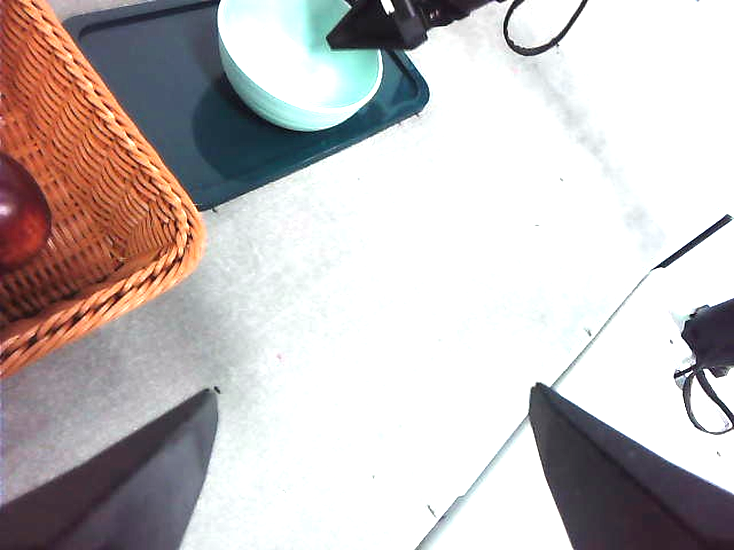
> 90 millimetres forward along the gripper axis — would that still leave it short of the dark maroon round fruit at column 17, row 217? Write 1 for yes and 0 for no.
1
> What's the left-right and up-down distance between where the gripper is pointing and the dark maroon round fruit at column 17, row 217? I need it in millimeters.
Left by 170 millimetres, up by 10 millimetres.
